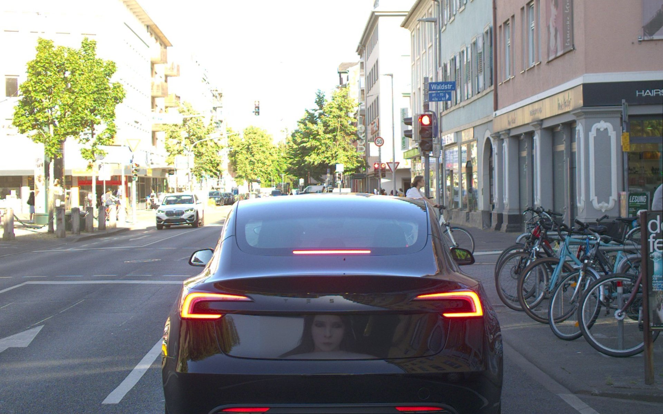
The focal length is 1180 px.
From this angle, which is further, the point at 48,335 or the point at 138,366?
the point at 48,335

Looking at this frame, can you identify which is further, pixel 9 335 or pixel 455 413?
pixel 9 335

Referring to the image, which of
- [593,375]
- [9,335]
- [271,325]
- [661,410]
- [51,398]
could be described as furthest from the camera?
[9,335]

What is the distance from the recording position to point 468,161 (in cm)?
4920

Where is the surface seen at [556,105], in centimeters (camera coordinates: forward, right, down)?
(3118, 599, -254)

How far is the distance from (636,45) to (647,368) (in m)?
18.5

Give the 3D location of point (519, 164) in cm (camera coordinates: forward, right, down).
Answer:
(3733, 600, -121)

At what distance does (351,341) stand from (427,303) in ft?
1.38

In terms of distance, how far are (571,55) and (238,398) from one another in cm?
2523

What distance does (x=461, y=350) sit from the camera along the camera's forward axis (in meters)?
5.79

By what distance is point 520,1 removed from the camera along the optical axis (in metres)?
36.9

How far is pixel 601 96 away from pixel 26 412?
69.7ft

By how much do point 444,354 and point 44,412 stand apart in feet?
11.1

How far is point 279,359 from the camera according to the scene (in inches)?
233

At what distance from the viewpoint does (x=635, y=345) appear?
10831 millimetres

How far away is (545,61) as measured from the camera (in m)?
34.2

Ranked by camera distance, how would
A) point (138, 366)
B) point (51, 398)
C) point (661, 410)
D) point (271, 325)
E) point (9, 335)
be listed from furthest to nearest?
point (9, 335) > point (138, 366) > point (51, 398) > point (661, 410) > point (271, 325)

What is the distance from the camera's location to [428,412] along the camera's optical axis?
5710mm

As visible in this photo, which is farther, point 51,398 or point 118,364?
point 118,364

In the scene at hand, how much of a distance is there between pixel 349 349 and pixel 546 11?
28341 millimetres

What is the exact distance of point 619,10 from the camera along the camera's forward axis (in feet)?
88.9

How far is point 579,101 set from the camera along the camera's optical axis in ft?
94.2

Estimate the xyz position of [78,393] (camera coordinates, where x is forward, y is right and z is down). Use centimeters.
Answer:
(879, -186, 141)
